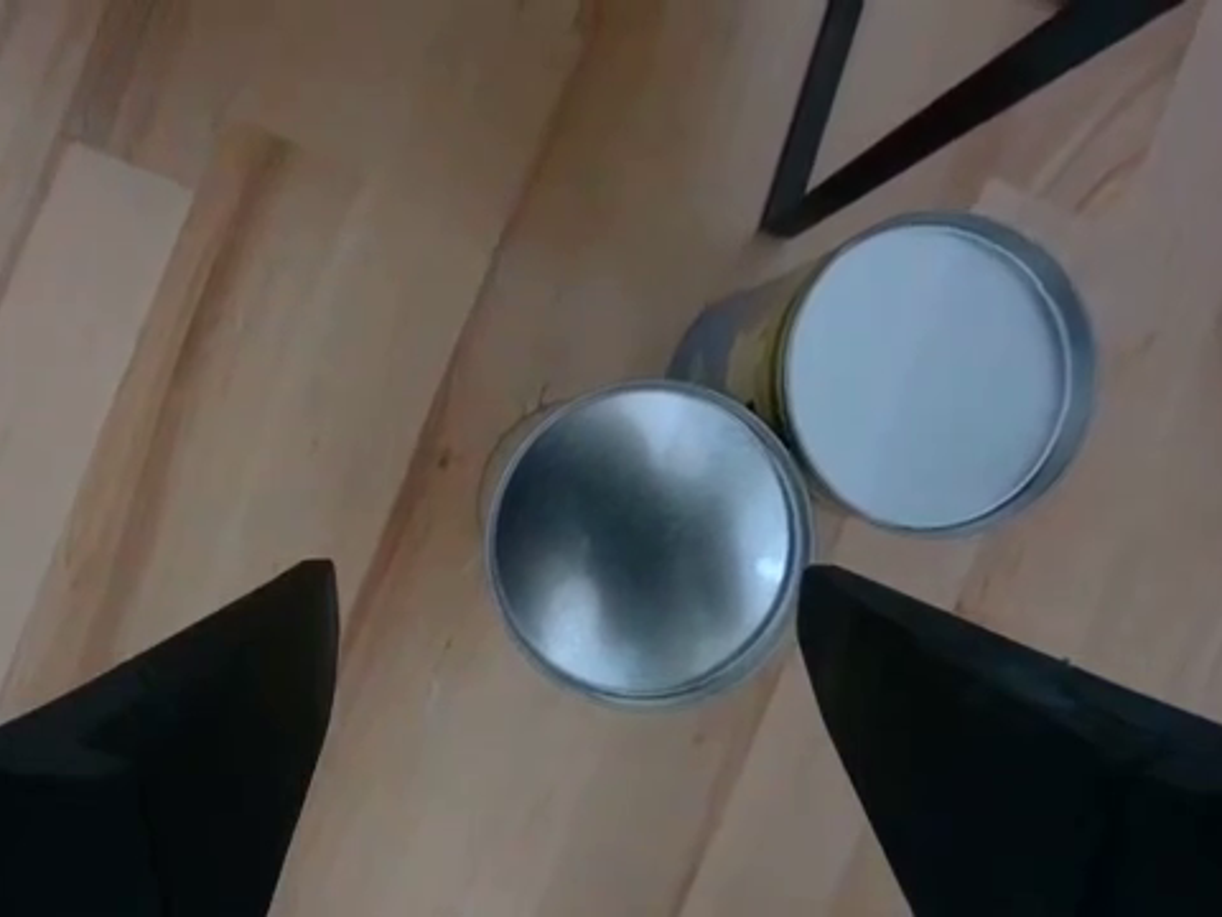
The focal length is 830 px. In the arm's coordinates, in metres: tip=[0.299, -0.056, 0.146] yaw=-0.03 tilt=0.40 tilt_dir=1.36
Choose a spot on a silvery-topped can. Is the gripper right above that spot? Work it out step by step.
Silvery-topped can: pixel (647, 538)
Where the gripper would land: (537, 570)
Offset right in the image ≈ 0.024 m
Offset up in the image ≈ 0.007 m
Image right, in the arm's axes = (cos(yaw), sin(yaw)) = (cos(-0.03), sin(-0.03)) = (1.000, -0.030)
Image up, in the arm's axes = (-sin(yaw), cos(yaw)) = (0.030, 1.000)
Move = offset right × image right + offset up × image up = 0.024 × (1.000, -0.030) + 0.007 × (0.030, 1.000) = (0.024, 0.006) m
Goal = tip + move = (0.299, -0.056) + (0.024, 0.006) = (0.323, -0.050) m
Length of the move = √(0.024² + 0.006²) = 0.025 m
Lined up (within 0.02 m)? 0.025 ≥ 0.02, so no
